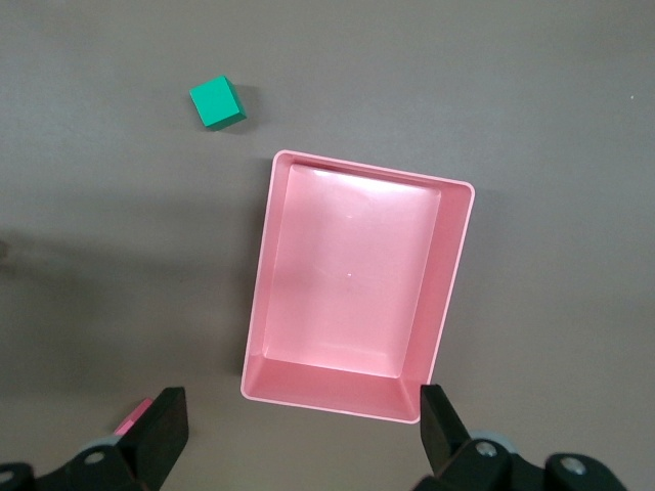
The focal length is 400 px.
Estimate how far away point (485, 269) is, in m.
0.586
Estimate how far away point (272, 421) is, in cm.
63.1
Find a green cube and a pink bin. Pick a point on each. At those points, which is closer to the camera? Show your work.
Green cube: at (216, 102), depth ≈ 49.6 cm
Pink bin: at (353, 276), depth ≈ 58.7 cm
Depths: 49.6 < 58.7
Answer: green cube
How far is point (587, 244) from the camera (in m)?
0.579
